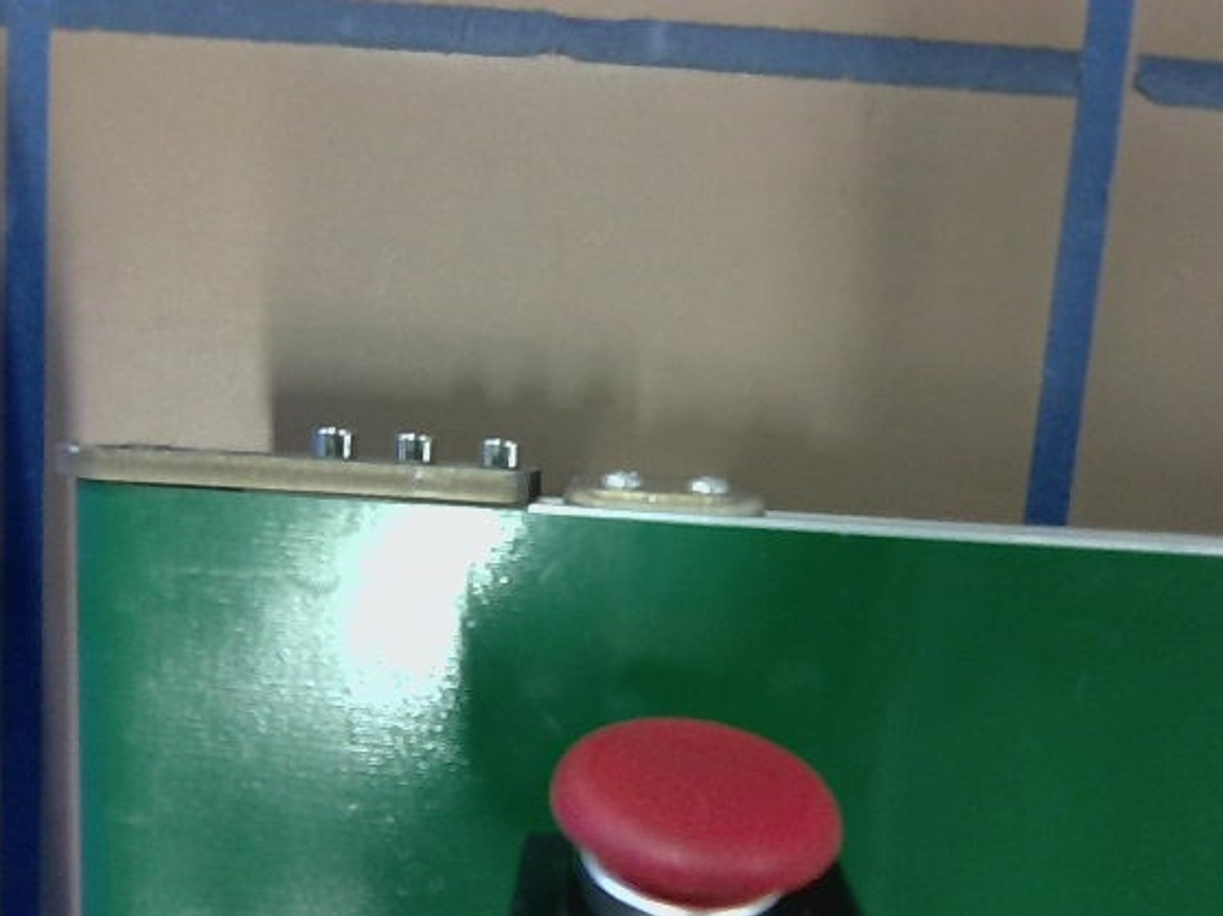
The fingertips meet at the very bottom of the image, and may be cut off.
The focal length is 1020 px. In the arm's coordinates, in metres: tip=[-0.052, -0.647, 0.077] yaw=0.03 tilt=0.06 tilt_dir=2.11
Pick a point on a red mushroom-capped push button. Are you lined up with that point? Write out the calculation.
Red mushroom-capped push button: at (695, 811)
Spot straight below the gripper: (675, 747)
Offset right in the image: about 0.000 m
Offset up in the image: about 0.025 m (measured in the arm's xy plane; from this camera angle, the point appears below the landing spot)
Image right, in the arm's axes = (cos(yaw), sin(yaw)) = (cos(0.03), sin(0.03)) = (1.000, 0.030)
Image up, in the arm's axes = (-sin(yaw), cos(yaw)) = (-0.030, 1.000)
Move = offset right * image right + offset up * image up = 0.000 * (1.000, 0.030) + 0.025 * (-0.030, 1.000) = (-0.001, 0.025) m
Goal = tip + move = (-0.052, -0.647) + (-0.001, 0.025) = (-0.053, -0.622) m
Distance to move = sqrt((-0.001)^2 + 0.025^2) = 0.025 m
Lined up (within 0.02 m)? 0.025 >= 0.02, so no
